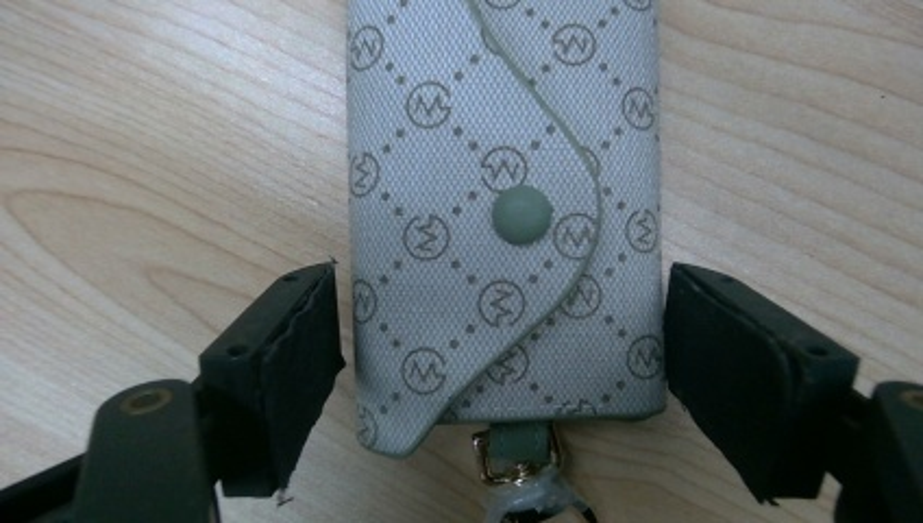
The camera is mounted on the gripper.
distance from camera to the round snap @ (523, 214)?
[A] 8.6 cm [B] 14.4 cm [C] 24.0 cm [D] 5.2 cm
A
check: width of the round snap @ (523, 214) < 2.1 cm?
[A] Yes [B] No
A
